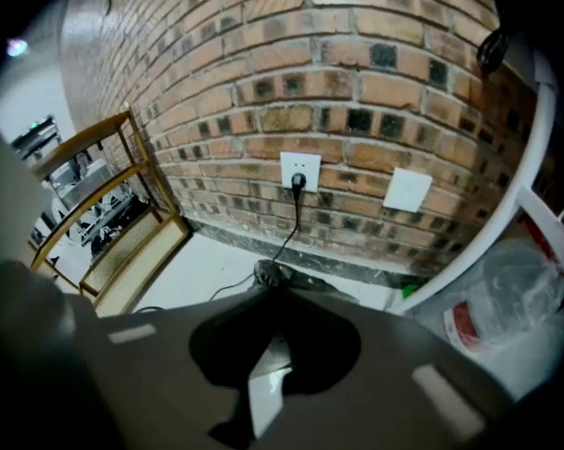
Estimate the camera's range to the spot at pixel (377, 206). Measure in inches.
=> 11.6
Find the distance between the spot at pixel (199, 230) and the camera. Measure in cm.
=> 69.9
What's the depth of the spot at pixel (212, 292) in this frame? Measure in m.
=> 0.500
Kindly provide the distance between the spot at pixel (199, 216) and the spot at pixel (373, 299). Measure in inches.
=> 33.1
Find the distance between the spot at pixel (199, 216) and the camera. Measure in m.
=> 0.632
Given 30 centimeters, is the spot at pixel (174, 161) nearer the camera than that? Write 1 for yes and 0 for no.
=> 0
